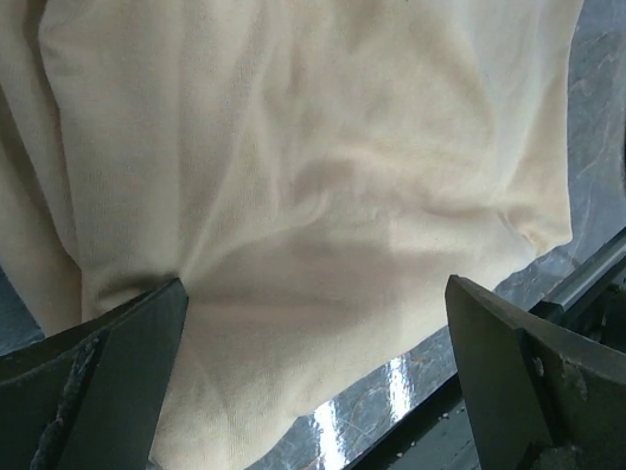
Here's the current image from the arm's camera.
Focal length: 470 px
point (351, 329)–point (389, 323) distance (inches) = 0.8
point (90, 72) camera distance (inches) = 4.4
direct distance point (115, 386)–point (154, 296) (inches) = 1.2
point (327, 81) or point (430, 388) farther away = point (430, 388)
